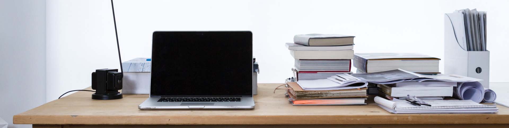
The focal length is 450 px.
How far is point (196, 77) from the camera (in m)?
1.571
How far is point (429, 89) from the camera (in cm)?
147.4
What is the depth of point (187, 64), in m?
1.579
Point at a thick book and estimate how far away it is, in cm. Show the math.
Location: (396, 62)
Opposite edges: (354, 60), (438, 64)
Size in the image = sqrt((438 - 354)^2 + (64 - 60)^2) = 84 px
Real size ≈ 30.5 cm
Distance from the camera = focal length * real size / size in the image = 450 * 30.5 / 84 = 163.4 cm
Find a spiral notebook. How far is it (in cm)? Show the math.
Location: (435, 106)
Opposite edges: (374, 101), (497, 108)
Size in the image = sqrt((497 - 374)^2 + (108 - 101)^2) = 123 px
Real size ≈ 36.6 cm
Distance from the camera = focal length * real size / size in the image = 450 * 36.6 / 123 = 133.9 cm
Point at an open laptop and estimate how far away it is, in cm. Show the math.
Location: (201, 71)
Opposite edges: (151, 75), (252, 67)
Size in the image = sqrt((252 - 151)^2 + (75 - 67)^2) = 101 px
Real size ≈ 35.4 cm
Distance from the camera = focal length * real size / size in the image = 450 * 35.4 / 101 = 157.7 cm
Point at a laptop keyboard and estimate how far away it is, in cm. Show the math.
Location: (201, 99)
Opposite edges: (157, 100), (241, 98)
Size in the image = sqrt((241 - 157)^2 + (100 - 98)^2) = 84 px
Real size ≈ 27.7 cm
Distance from the camera = focal length * real size / size in the image = 450 * 27.7 / 84 = 148.4 cm
